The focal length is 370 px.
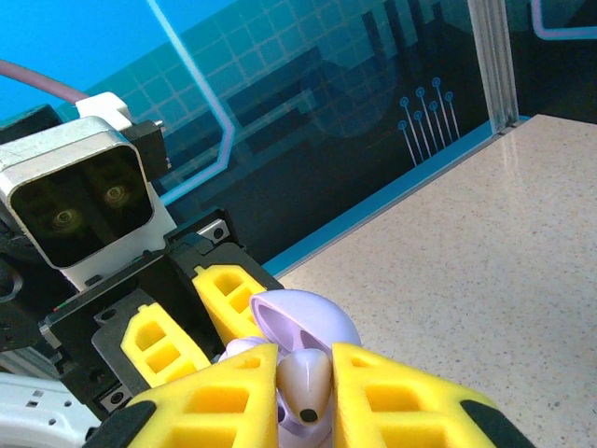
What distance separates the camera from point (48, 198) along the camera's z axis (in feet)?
0.370

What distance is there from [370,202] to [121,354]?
64.9 centimetres

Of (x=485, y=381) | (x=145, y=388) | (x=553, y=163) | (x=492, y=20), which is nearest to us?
(x=145, y=388)

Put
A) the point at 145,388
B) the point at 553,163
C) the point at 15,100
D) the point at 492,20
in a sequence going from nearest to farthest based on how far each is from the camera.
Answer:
the point at 145,388 → the point at 15,100 → the point at 553,163 → the point at 492,20

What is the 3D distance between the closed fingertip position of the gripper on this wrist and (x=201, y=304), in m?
0.086

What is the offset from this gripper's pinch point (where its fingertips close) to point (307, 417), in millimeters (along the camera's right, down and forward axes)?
(0, 8, -11)

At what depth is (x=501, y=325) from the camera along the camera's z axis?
0.416 m

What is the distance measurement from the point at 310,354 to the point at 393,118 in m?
0.680

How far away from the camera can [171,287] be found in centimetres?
16.7

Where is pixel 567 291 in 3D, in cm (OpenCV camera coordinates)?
(30.4, 7.3, 41.1)

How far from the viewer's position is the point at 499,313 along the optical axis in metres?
0.427

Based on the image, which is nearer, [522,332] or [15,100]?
[522,332]

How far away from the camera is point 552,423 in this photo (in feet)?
1.071

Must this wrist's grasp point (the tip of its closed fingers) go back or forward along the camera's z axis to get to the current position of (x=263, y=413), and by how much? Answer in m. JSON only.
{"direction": "back", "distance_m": 0.033}

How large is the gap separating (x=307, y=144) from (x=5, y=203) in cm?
58.2

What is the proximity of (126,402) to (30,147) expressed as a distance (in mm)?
124

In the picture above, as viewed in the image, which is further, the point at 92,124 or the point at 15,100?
the point at 15,100

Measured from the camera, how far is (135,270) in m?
0.157

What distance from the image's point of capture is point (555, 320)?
393 mm

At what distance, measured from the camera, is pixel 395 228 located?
625 mm

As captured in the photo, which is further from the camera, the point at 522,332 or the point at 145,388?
the point at 522,332

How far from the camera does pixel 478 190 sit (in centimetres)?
60.5

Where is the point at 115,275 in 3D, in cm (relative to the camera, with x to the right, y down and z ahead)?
(-8.0, 2.1, 15.8)

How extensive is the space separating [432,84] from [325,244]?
368 millimetres

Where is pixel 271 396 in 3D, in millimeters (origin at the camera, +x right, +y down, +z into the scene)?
(-5, 31, 67)

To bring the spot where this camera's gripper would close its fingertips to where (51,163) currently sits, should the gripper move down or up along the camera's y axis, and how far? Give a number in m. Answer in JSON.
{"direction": "up", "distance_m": 0.054}

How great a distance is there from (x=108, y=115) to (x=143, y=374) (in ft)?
0.334
